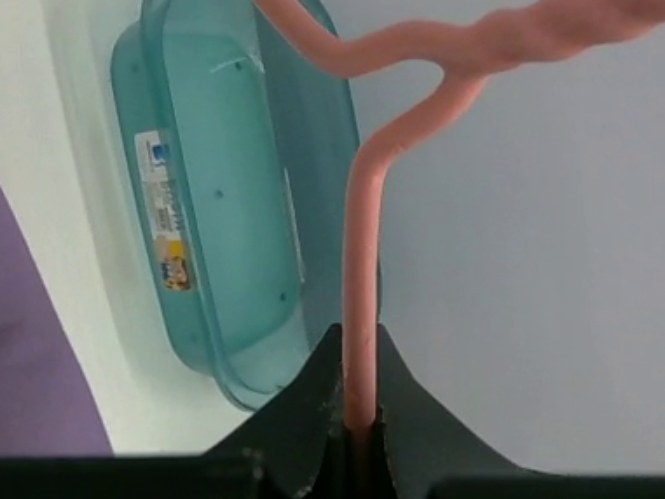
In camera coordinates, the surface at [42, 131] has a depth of 502 mm.
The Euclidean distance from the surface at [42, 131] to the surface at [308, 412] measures 470 mm.
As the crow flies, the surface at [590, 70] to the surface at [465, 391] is 344 mm.
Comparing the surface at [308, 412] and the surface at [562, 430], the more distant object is the surface at [562, 430].
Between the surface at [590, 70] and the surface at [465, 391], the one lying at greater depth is the surface at [465, 391].
